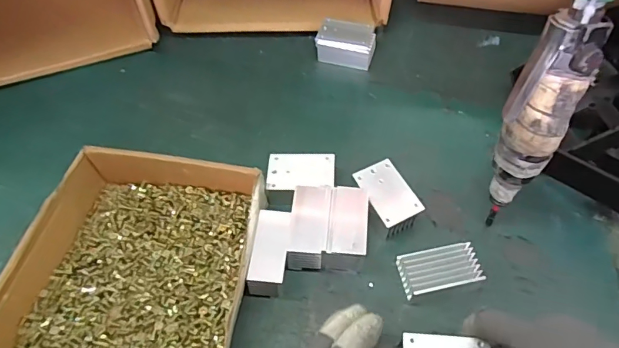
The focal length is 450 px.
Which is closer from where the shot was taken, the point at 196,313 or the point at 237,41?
the point at 196,313

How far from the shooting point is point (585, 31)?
27.1 centimetres

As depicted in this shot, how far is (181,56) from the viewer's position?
57.4 cm

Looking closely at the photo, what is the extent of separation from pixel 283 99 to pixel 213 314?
26.1 cm

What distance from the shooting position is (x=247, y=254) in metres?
0.375

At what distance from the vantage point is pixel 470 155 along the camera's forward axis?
0.480 m

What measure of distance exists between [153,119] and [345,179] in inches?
9.45

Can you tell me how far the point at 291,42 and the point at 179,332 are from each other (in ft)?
1.226

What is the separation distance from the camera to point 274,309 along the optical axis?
397mm

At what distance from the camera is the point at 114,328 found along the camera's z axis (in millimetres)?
389

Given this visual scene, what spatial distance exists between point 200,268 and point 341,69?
28.9 cm

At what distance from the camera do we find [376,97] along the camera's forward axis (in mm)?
523

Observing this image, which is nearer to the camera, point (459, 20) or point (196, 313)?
point (196, 313)

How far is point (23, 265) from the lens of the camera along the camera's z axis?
390 millimetres

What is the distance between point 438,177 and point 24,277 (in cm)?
39.1

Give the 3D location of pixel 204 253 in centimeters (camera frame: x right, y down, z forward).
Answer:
(-9.3, 7.2, 41.2)

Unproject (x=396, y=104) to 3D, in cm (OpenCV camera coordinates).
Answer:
(10.3, -8.2, 51.9)

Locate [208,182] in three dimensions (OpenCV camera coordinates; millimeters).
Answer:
(-97, 8, 442)

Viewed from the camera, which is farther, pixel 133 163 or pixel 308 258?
pixel 133 163

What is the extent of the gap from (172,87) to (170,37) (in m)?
0.077

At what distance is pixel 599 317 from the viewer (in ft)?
1.251

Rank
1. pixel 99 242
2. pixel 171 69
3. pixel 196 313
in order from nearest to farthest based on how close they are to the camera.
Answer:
pixel 196 313 → pixel 99 242 → pixel 171 69

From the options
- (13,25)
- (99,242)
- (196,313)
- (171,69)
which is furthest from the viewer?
(13,25)
